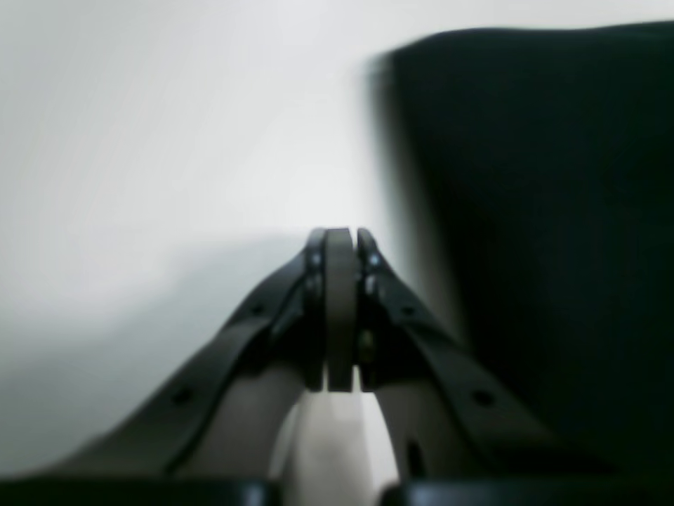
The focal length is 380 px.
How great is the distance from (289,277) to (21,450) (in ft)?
0.333

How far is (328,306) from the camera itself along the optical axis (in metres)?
0.095

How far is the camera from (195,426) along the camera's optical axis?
0.055m

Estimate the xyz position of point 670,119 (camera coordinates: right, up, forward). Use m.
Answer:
(0.140, 0.056, 0.159)

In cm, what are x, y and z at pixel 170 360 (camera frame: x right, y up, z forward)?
(-5.4, -3.5, 12.2)

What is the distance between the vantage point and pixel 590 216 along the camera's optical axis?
6.01 inches

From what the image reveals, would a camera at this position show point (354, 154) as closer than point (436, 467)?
No

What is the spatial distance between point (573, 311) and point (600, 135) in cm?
7.3

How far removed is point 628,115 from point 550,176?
45 mm

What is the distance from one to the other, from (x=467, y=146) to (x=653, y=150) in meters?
0.081

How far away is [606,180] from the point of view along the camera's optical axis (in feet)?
0.510

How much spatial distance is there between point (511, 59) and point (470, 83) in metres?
0.021

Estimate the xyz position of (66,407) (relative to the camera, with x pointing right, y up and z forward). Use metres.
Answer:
(-0.084, -0.048, 0.117)

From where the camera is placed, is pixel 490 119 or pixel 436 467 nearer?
pixel 436 467

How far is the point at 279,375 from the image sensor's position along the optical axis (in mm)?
85

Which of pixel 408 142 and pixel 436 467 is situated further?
pixel 408 142

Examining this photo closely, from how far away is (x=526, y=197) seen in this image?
0.150 meters

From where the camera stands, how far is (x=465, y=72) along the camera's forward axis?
15.2cm

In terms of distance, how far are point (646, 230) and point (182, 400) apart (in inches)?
7.13

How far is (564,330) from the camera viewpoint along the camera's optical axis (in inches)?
5.69

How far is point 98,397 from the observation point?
118mm
